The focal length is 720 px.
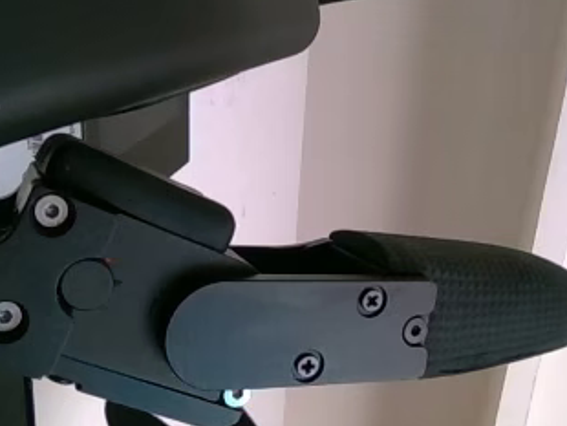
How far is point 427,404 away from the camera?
0.525 meters

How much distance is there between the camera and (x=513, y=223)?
0.455m

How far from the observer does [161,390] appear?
3.45 inches

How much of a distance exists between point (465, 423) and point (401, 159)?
7.84 inches

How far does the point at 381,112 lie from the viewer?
0.452m

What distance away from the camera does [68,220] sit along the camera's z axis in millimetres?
79

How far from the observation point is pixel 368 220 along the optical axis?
48.5 centimetres

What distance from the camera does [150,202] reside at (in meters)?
0.084

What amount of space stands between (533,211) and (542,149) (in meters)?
0.037

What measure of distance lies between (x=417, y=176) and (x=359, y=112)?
5.6 cm

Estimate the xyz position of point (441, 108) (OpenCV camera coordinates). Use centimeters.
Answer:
(9.6, -6.4, 44.0)

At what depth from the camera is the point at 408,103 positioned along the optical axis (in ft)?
1.458

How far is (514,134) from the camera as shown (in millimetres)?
431

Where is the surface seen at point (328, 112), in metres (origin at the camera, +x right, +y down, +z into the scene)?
(0.028, -0.065, 0.462)

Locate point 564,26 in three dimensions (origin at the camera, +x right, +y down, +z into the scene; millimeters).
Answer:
(151, -101, 388)
